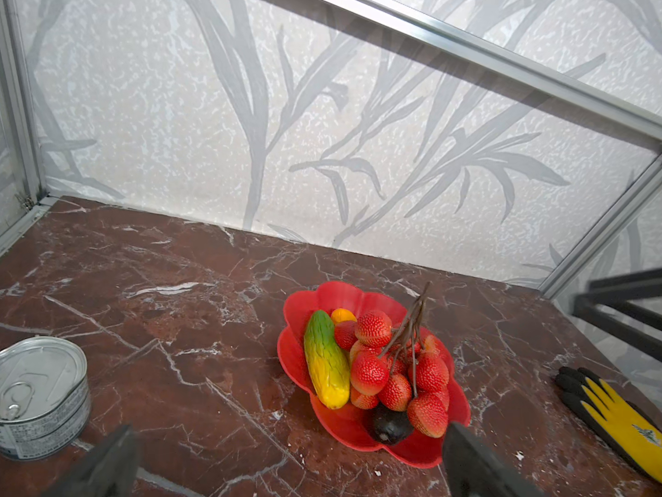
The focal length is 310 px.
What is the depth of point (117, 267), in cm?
46.0
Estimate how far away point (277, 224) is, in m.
0.672
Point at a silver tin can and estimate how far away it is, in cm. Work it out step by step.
Location: (34, 396)
Endpoints: (8, 347), (66, 444)
Size in the image = √((66 - 8)² + (444 - 347)²) = 113 px
Actual size ≈ 9.3 cm
Distance = focal length · actual size / size in the image = 310 · 9.3 / 113 = 25.5 cm
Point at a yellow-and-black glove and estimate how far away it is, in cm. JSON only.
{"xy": [633, 430], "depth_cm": 45.8}
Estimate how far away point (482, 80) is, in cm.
54.9
